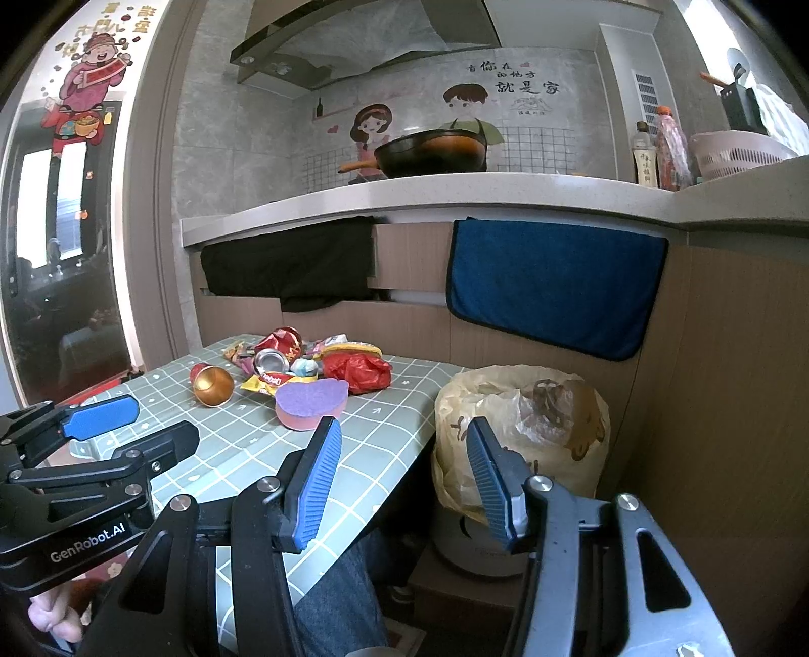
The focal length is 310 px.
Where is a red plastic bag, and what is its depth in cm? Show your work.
Position in the image: (366, 373)
Opposite edges: (323, 372), (390, 374)
Apparent size = sqrt((390 - 323)^2 + (374 - 372)^2) = 67 px
Actual size: about 10.4 cm
Distance from the camera = focal length * actual size / apparent size = 310 * 10.4 / 67 = 48.1 cm
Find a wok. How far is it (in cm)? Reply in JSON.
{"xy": [431, 151], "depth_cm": 66.3}
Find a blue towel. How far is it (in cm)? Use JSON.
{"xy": [580, 288], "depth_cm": 44.6}
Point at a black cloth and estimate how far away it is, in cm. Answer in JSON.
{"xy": [318, 265], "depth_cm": 64.1}
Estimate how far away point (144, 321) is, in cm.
79.3
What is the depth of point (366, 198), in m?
0.538
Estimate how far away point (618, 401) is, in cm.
46.6
